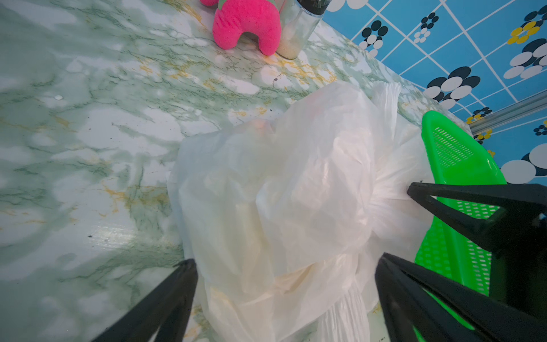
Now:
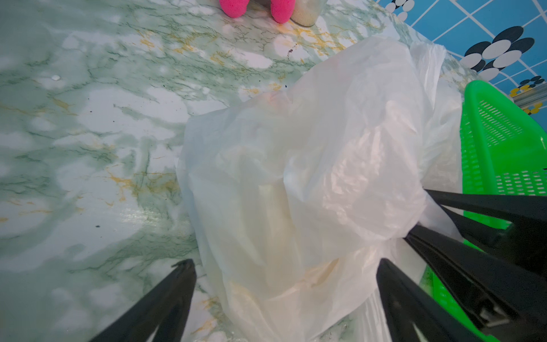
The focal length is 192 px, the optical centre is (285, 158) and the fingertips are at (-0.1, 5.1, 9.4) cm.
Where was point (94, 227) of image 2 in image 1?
[86, 237]
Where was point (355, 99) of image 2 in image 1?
[313, 135]
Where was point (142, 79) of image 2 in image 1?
[139, 101]
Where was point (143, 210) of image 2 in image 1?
[135, 221]
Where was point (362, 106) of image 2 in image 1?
[317, 141]
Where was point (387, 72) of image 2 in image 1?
[339, 113]
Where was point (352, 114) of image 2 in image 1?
[310, 147]
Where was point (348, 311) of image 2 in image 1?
[316, 316]
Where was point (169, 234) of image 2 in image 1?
[159, 244]
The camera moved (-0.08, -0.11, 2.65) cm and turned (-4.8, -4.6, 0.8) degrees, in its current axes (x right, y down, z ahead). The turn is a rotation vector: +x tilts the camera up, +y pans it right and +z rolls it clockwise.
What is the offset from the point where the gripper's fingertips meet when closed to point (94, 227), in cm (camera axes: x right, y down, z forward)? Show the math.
Match in image 1: (86, 237)
Lens distortion: small
Without the rotation = (86, 237) rotated by (4.8, 4.6, -0.8) degrees = (121, 216)
Shift in x = 121 - 94 = 27 px
Pixels from centre = 121 - 285 = -164 px
Depth = (focal length * move right - pixels from centre * move ahead) / shift = (192 * (-0.08) - (-164) * 2.65) / 27 = (-15.36 - (-434.6)) / 27 = 419.24 / 27 = 15.5 cm
Right of the camera ~ -15.5 cm
Down from the camera ~ 5.3 cm
From the fingertips = (right, down, depth) - fingertips = (-15.5, 5.3, 15.5) - (-0.1, 5.1, 9.4) = (-15.4, 0.2, 6.1) cm
Between the fingers? no
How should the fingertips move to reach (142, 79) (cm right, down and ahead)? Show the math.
Match in image 1: (139, 101)
Lens distortion: small
Without the rotation = (139, 101) rotated by (4.8, 4.6, -0.8) degrees = (158, 89)
Shift in x = 158 - 142 = 16 px
Pixels from centre = 158 - 285 = -127 px
Depth = (focal length * move right - pixels from centre * move ahead) / shift = (192 * (-0.08) - (-127) * 2.65) / 16 = (-15.36 - (-336.55)) / 16 = 321.19 / 16 = 20.1 cm
Right of the camera ~ -15.0 cm
Down from the camera ~ -7.8 cm
From the fingertips = (right, down, depth) - fingertips = (-15.0, -7.8, 20.1) - (-0.1, 5.1, 9.4) = (-14.9, -12.9, 10.7) cm
Between the fingers? no
